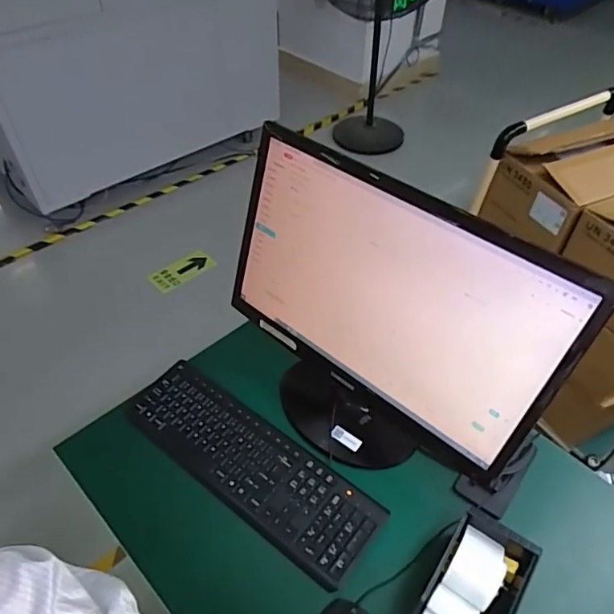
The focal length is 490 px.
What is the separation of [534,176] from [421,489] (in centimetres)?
88.1

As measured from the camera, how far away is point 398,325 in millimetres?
672

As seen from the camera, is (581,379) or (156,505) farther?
(581,379)

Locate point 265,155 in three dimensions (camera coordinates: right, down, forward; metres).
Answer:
(-0.060, -0.218, 0.741)

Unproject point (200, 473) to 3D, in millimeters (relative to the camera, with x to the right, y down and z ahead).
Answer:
(-166, 260, 751)

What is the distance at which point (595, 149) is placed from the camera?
1285mm

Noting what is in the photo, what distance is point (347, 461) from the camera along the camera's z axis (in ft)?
2.52

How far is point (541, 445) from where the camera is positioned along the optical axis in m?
0.79

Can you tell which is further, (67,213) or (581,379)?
(67,213)

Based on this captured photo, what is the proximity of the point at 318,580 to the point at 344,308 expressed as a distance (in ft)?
1.25

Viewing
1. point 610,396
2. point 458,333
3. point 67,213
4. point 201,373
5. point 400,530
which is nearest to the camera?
point 458,333

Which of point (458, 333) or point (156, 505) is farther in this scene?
point (156, 505)

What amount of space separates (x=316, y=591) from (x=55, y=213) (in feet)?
8.37

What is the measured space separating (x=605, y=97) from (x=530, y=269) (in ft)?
3.81

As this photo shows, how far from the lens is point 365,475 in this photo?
2.466 feet

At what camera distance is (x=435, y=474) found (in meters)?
0.76

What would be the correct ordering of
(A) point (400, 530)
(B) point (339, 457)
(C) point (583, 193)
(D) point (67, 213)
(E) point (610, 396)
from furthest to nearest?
(D) point (67, 213)
(E) point (610, 396)
(C) point (583, 193)
(B) point (339, 457)
(A) point (400, 530)

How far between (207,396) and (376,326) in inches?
12.71

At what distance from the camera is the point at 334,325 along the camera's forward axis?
0.74 m

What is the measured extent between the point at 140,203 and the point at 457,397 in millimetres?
2492

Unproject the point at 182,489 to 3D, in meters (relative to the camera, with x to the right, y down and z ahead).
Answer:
(-0.193, 0.285, 0.747)

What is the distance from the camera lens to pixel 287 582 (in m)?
0.65

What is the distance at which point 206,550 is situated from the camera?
0.70m
